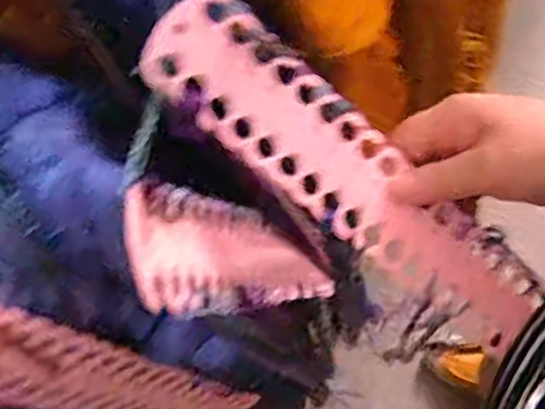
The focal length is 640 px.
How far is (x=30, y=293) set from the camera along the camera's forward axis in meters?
0.33

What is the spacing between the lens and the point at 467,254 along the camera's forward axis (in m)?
0.38

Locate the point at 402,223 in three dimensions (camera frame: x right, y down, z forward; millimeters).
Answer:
(76, 11, 364)

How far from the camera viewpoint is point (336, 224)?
1.154 feet

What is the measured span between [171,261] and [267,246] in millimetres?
133

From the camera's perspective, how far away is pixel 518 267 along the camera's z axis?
395mm

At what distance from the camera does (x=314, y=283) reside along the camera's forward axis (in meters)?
0.50

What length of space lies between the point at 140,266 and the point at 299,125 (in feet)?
0.38

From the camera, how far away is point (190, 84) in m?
0.32

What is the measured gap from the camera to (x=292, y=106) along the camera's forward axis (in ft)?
1.12

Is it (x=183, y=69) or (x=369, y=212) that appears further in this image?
(x=369, y=212)

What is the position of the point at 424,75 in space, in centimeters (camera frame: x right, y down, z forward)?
(13.6, -11.4, 55.3)

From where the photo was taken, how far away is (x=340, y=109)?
1.142 ft

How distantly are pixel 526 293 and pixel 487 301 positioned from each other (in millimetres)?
35

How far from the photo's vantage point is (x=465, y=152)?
1.126ft

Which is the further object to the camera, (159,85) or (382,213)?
(382,213)

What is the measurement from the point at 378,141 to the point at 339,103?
32 mm

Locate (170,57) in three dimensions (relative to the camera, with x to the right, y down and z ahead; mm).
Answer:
(-48, -72, 317)

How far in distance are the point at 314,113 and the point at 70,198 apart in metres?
0.13

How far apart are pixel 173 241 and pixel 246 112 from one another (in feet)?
0.25

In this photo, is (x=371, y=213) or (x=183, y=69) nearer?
(x=183, y=69)
